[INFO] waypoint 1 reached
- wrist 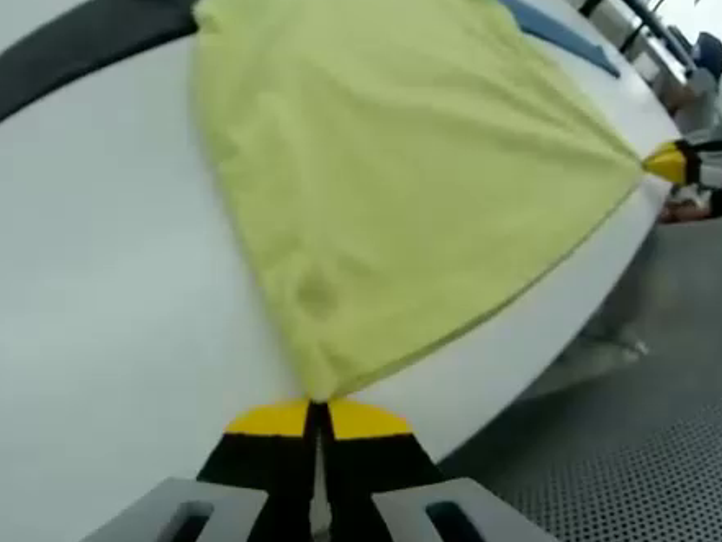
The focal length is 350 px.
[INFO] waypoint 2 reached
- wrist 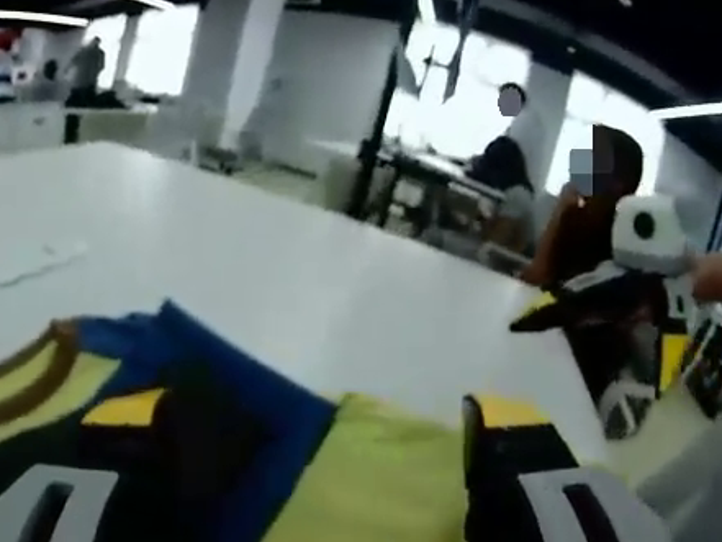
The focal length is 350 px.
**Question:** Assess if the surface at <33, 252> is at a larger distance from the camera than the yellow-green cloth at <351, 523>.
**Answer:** yes

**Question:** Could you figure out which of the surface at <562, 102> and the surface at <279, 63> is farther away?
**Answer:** The surface at <279, 63> is farther.

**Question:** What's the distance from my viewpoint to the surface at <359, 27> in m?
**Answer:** Roughly 3.877 metres.

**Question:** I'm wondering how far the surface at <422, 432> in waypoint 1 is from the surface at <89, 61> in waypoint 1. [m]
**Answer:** Around 0.289 metres.

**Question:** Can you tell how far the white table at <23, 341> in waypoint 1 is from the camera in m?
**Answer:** The depth is 0.094 metres.

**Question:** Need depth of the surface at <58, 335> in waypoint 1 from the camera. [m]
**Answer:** Estimated at 0.101 metres.

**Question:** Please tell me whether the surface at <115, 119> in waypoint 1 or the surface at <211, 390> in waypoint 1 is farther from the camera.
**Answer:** I think the surface at <115, 119> in waypoint 1.

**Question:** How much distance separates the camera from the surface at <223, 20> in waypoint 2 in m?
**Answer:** Its depth is about 3.187 metres.

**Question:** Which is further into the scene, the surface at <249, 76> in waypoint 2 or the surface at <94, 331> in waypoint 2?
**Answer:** I think the surface at <249, 76> in waypoint 2.

